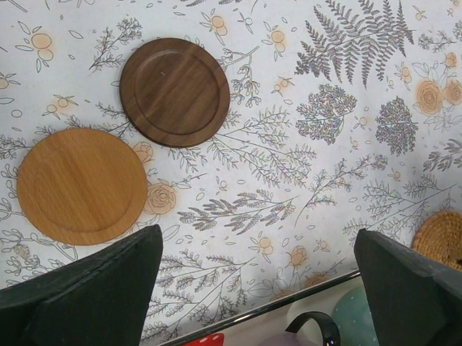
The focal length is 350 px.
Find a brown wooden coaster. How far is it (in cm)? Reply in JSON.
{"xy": [173, 81], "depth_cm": 28.7}
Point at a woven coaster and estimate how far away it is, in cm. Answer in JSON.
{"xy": [446, 240], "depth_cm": 41.5}
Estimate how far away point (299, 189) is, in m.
0.341
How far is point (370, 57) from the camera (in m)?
0.367
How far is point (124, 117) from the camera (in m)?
0.280
